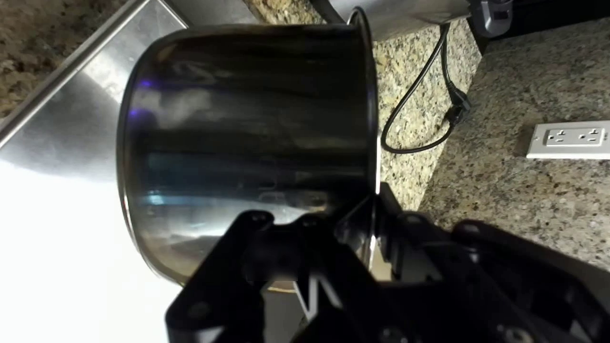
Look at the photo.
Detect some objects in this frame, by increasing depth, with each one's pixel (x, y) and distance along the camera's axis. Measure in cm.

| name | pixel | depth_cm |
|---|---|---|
| stainless steel sink | [70, 261] | 42.3 |
| white electrical outlet | [581, 140] | 51.1 |
| black power cord | [461, 105] | 67.1 |

